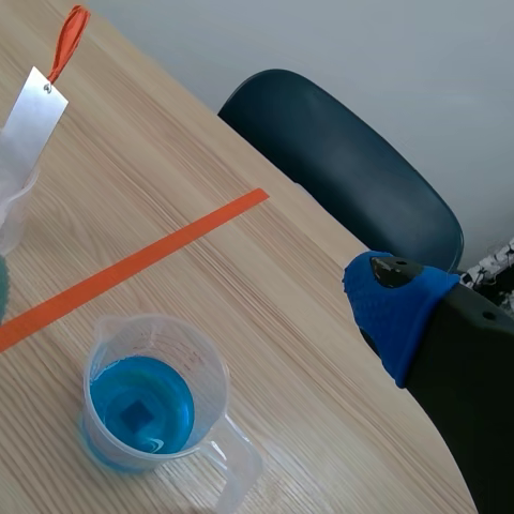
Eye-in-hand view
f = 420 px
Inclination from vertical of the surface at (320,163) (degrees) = 39 deg
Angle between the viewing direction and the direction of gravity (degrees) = 47 deg
